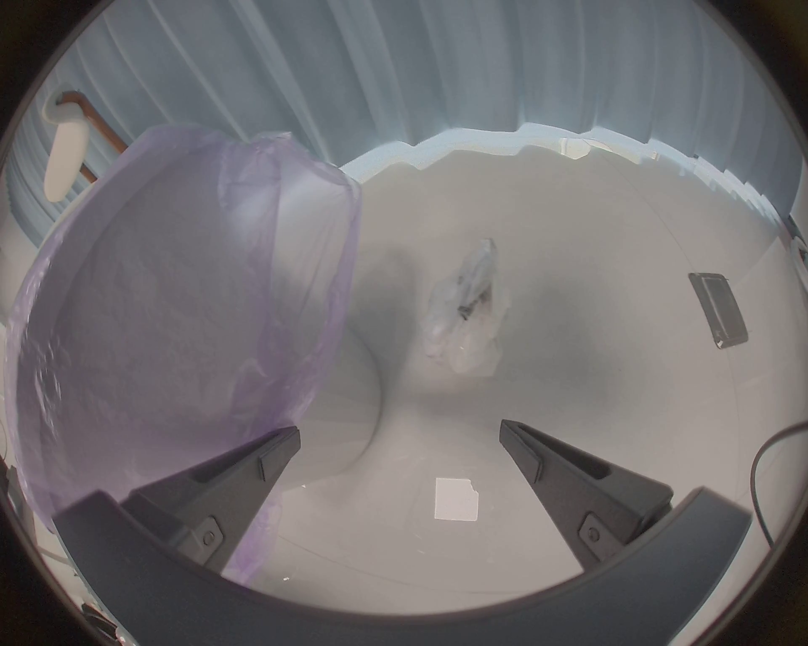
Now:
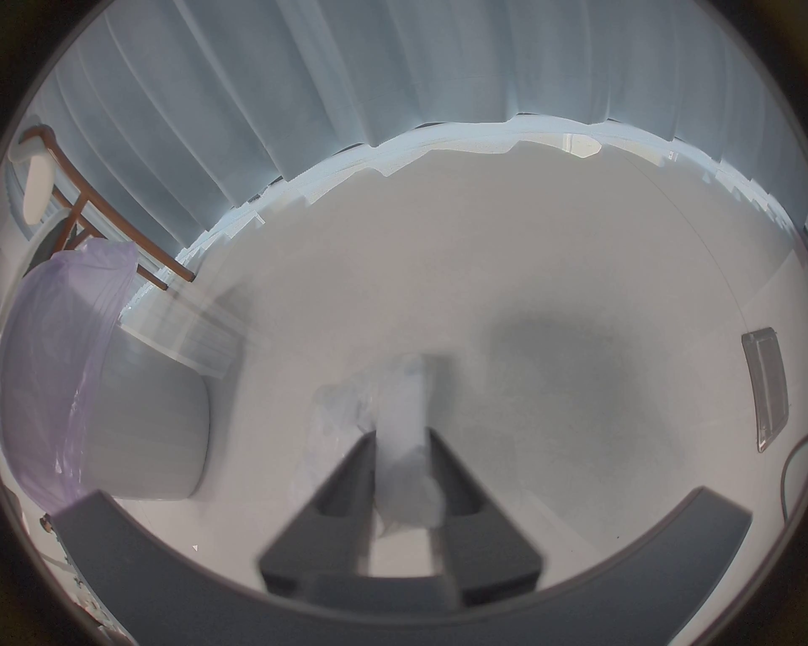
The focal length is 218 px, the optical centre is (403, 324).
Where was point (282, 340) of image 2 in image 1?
[376, 274]
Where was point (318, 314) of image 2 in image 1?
[405, 256]
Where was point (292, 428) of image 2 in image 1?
[401, 323]
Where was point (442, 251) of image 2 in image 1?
[484, 218]
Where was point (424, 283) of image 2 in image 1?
[476, 236]
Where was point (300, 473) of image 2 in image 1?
[415, 347]
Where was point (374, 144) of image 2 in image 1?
[413, 143]
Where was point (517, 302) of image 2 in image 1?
[533, 244]
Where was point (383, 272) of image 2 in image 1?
[447, 230]
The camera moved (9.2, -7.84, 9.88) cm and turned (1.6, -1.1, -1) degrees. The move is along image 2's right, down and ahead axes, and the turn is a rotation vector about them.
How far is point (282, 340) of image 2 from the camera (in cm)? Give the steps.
In image 1: (376, 274)
Lens distortion: too large to triangulate
Estimated depth ≈ 20.4 cm
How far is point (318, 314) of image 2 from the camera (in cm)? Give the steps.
In image 1: (405, 256)
Lens distortion: small
Corrected for the turn = (405, 256) rotated by (-1.6, 1.1, 1) degrees = (410, 263)
Parallax in x = 410 - 318 = 92 px
Pixels from centre = 410 - 403 = 7 px
Depth = (focal length * move right - pixels from centre * move ahead) / parallax = (218 * 9.2 - 7 * 9.88) / 92 = (2005.6 - 69.16) / 92 = 1936.44 / 92 = 21.0 cm
